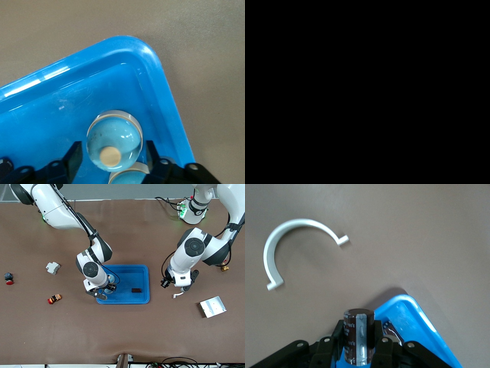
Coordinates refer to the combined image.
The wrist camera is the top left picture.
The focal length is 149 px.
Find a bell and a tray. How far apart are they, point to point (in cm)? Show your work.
Bell: pixel (113, 134), depth ≈ 14.3 cm
Tray: pixel (160, 88), depth ≈ 13.5 cm
Offset across the image ≈ 6.2 cm
Depth offset = 14.3 - 13.5 = 0.8 cm
Distance = √(offset across the image² + depth offset²) = √(6.2² + 0.8²) = 6.3 cm
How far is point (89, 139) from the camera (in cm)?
14.8
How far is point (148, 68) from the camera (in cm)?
13.3
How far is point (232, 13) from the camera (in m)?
0.15
